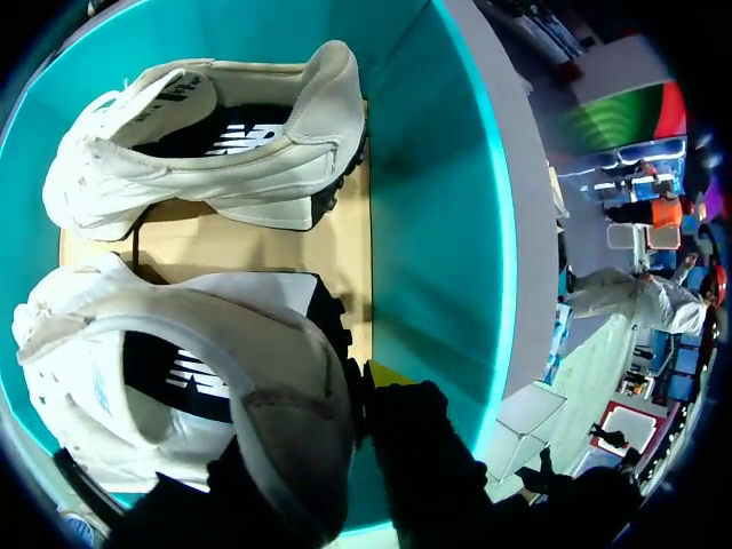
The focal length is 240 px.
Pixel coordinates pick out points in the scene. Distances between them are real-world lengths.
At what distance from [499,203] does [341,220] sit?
0.14 meters

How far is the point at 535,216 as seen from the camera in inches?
10.76

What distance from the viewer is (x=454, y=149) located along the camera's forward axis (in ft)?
0.30

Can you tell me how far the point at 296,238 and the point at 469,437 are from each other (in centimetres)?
17.2

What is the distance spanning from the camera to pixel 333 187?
0.519ft

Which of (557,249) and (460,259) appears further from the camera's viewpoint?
(557,249)

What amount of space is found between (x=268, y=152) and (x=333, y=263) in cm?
11.3

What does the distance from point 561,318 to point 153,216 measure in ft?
5.41

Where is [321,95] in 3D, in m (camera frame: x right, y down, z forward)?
(-0.012, -0.064, 0.069)

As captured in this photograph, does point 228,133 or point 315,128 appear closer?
point 315,128

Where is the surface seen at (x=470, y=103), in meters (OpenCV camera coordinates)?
(0.049, -0.073, 0.076)

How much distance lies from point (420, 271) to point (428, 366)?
0.05 m

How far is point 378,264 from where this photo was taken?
188 mm

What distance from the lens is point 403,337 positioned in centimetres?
15.0

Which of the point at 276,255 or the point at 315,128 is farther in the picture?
the point at 276,255

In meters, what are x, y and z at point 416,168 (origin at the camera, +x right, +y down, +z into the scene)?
(0.034, -0.060, 0.125)

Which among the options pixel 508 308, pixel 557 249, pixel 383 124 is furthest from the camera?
pixel 557 249

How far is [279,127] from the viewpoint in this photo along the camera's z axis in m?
0.13

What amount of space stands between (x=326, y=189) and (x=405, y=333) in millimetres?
105

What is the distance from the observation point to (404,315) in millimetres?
148

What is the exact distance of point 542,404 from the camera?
717 mm

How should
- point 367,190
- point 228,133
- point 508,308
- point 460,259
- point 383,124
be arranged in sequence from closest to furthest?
point 508,308 < point 460,259 < point 228,133 < point 383,124 < point 367,190

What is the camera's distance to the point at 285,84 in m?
0.10
